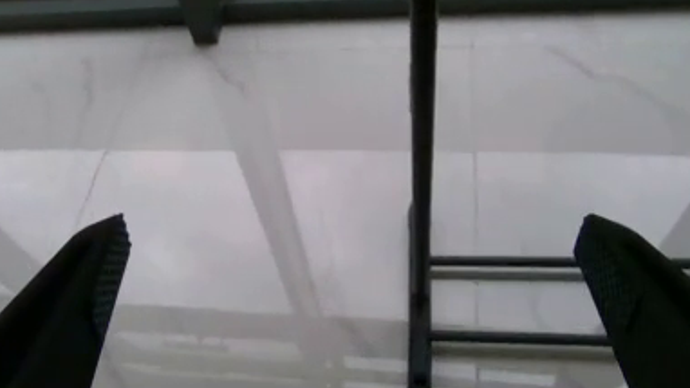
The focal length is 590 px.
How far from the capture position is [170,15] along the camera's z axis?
4.750 ft

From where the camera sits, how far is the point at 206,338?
97.8cm

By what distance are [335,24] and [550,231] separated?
698 mm

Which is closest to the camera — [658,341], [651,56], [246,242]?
[658,341]

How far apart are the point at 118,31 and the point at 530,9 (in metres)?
0.973

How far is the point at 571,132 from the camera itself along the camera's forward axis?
1201 mm

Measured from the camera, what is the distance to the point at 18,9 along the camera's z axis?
146.0 cm

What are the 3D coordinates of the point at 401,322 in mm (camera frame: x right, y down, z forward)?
(94, 216, 985)

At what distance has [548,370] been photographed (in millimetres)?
925

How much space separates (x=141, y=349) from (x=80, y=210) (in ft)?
1.135

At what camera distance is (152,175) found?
119.1 cm

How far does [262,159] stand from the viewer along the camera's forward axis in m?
1.202

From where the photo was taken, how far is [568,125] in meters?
1.210

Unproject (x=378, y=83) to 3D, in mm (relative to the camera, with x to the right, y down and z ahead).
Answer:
(69, -234, 1308)

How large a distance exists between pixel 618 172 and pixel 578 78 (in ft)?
0.803

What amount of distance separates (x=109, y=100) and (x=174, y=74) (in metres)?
0.157

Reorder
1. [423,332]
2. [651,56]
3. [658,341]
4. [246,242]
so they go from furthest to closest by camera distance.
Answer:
[651,56], [246,242], [423,332], [658,341]

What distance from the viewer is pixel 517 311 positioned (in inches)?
38.91

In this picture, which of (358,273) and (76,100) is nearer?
(358,273)

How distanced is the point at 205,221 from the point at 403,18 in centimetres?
66.6

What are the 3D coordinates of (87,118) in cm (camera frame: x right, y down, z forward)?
(-57.4, -16.9, 129.7)

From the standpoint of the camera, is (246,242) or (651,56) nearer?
(246,242)

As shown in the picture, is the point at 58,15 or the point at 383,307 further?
the point at 58,15
